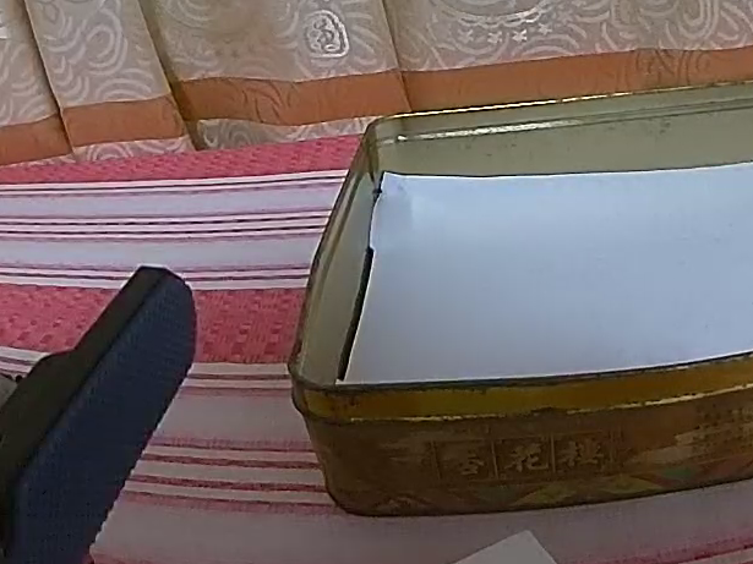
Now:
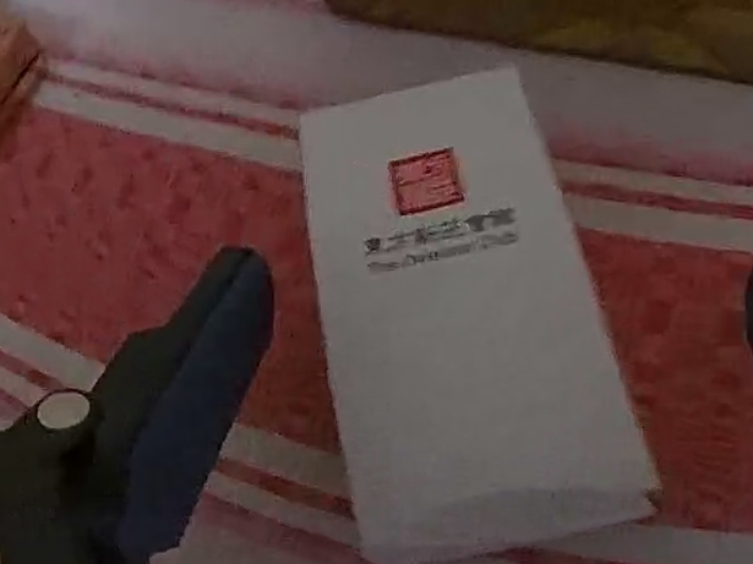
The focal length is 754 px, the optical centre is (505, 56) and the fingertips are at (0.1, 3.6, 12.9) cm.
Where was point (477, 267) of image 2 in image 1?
out of view
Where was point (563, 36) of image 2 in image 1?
[538, 495]
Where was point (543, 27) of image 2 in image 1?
[522, 494]
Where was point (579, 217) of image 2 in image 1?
out of view
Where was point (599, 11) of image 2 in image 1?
[564, 474]
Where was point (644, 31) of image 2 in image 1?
[599, 478]
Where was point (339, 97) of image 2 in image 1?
out of view
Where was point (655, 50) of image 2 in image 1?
[610, 489]
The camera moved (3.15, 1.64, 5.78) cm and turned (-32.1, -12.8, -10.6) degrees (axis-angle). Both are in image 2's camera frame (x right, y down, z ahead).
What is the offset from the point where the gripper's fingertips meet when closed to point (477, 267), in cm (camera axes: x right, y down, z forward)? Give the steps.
Same point in image 1: out of view, so can't triangulate
Estimated depth ≈ 11.0 cm
Right of the camera = (x - centre x) × depth / focal length = (477 - 505) × 11.0 / 754 = -0.4 cm
Down from the camera = (y - centre y) × depth / focal length = (267 - 56) × 11.0 / 754 = 3.1 cm
From the fingertips = (right, down, depth) - fingertips = (-0.4, 3.1, 11.0) - (0.1, 3.6, 12.9) = (-0.5, -0.5, -1.9) cm
If I closed now, would that point be between the fingertips? yes
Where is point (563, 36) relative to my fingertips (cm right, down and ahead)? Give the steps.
Same point in image 1: (538, 495)
Lens distortion: too large to triangulate
Estimated depth ≈ 16.6 cm
Right of the camera = (x - centre x) × depth / focal length = (563 - 505) × 16.6 / 754 = 1.3 cm
Down from the camera = (y - centre y) × depth / focal length = (36 - 56) × 16.6 / 754 = -0.4 cm
From the fingertips = (right, down, depth) - fingertips = (1.3, -0.4, 16.6) - (0.1, 3.6, 12.9) = (1.2, -4.0, 3.7) cm
If I closed now, would that point be between the fingertips? no
